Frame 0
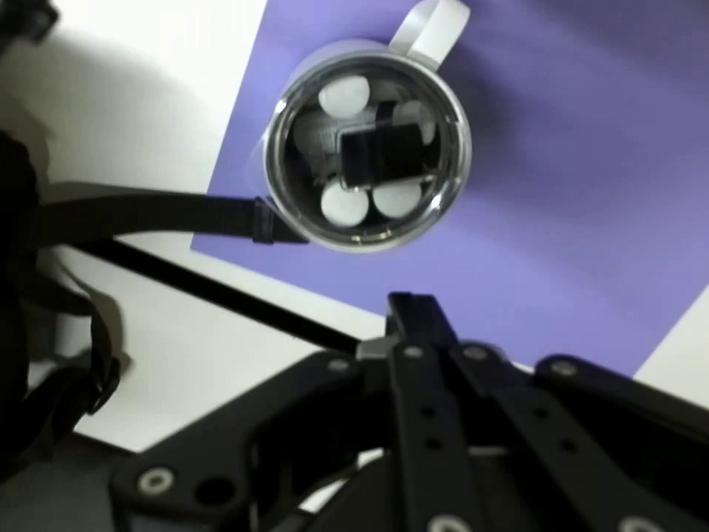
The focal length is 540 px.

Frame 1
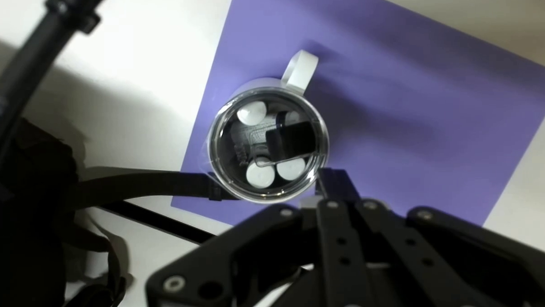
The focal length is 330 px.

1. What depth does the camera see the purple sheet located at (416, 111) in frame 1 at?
32.8 centimeters
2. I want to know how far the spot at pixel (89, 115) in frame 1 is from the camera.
32.6 centimeters
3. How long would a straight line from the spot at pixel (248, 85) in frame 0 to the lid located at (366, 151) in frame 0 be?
11.5 centimeters
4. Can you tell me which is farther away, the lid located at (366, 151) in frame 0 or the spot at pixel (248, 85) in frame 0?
the spot at pixel (248, 85) in frame 0
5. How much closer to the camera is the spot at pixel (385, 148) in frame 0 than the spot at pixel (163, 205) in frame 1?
12.9 centimeters
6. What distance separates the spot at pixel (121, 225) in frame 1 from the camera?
36.4 centimeters
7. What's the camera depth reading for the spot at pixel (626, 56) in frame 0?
30.9 centimeters
